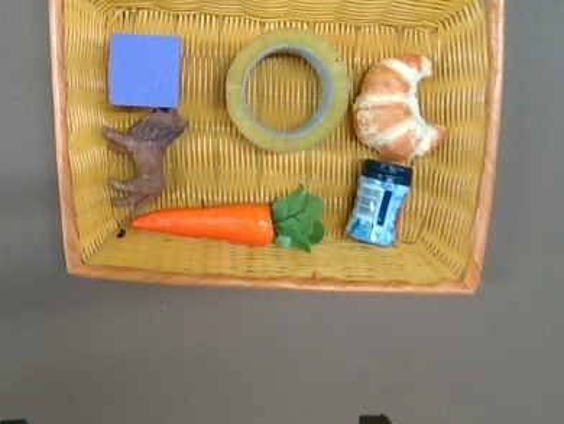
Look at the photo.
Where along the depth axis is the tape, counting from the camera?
50.7 cm
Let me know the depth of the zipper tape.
I don't see the zipper tape anywhere in the frame.
